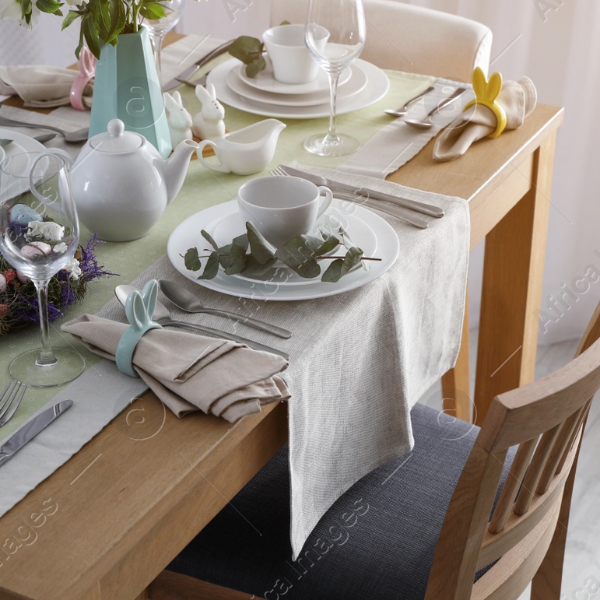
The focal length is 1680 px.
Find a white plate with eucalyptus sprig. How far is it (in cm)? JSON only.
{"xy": [285, 278], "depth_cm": 180.5}
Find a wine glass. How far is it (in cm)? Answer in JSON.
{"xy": [39, 250], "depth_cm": 163.0}
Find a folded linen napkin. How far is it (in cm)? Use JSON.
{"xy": [192, 369], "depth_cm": 164.9}
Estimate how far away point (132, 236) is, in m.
1.92
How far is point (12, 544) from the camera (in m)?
1.48
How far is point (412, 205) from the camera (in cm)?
198.2
